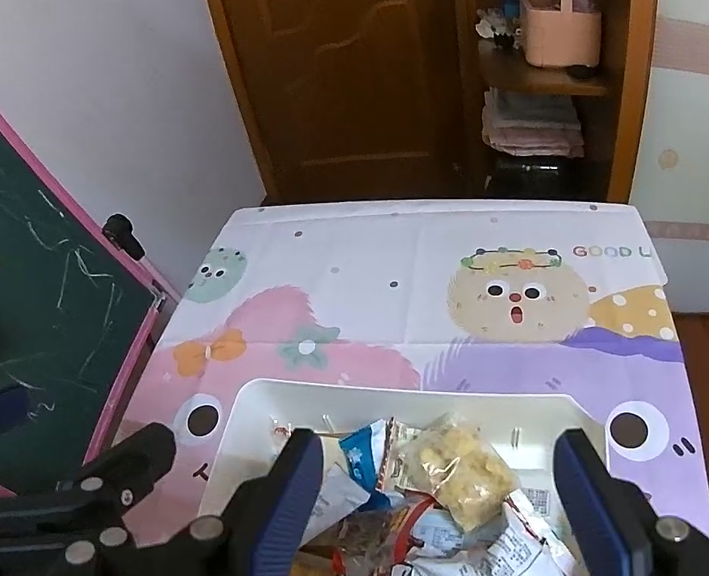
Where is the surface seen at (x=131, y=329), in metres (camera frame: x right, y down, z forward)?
(-0.433, 0.071, 0.814)

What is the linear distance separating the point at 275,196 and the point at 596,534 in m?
2.011

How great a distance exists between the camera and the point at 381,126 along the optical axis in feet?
5.483

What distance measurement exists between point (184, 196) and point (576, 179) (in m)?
1.225

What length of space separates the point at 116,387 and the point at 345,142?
130.5 cm

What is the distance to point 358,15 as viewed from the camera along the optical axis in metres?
1.376

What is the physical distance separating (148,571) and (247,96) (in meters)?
1.839

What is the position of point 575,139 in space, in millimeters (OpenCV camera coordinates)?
(599, -429, 1136)

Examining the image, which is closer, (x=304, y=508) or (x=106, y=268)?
(x=304, y=508)

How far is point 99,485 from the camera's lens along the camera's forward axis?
0.354 ft

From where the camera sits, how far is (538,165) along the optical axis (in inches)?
47.38

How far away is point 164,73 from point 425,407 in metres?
1.361

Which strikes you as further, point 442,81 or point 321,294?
point 442,81

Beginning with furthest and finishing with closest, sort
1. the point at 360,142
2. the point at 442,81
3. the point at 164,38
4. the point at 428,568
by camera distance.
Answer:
the point at 360,142 > the point at 442,81 > the point at 164,38 > the point at 428,568

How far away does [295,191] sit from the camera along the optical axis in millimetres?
1979

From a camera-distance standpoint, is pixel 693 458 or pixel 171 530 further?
pixel 171 530

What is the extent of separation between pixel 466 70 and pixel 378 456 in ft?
4.574

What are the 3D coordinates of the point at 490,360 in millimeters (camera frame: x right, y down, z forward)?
(144, 77, 471)

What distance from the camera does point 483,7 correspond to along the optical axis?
1247 millimetres

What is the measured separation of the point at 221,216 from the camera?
1.663 meters

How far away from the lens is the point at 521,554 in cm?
27.1

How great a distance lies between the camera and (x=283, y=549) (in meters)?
0.090

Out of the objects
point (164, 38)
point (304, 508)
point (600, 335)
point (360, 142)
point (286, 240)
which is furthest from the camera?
point (360, 142)
